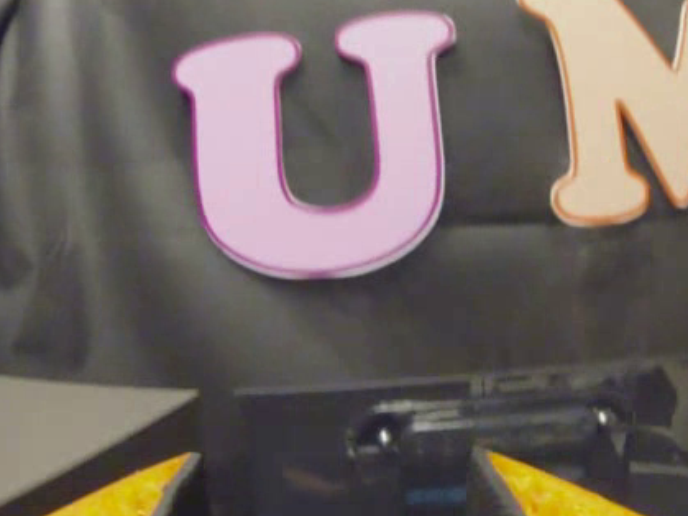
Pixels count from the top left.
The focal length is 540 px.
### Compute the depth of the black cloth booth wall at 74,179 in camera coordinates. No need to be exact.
56 centimeters

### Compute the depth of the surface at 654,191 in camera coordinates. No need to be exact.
47 centimeters

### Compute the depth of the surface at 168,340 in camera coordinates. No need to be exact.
55 centimeters

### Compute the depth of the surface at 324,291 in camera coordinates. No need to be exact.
53 centimeters

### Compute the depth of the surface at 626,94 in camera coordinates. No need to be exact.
46 centimeters

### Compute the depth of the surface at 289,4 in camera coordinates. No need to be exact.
54 centimeters

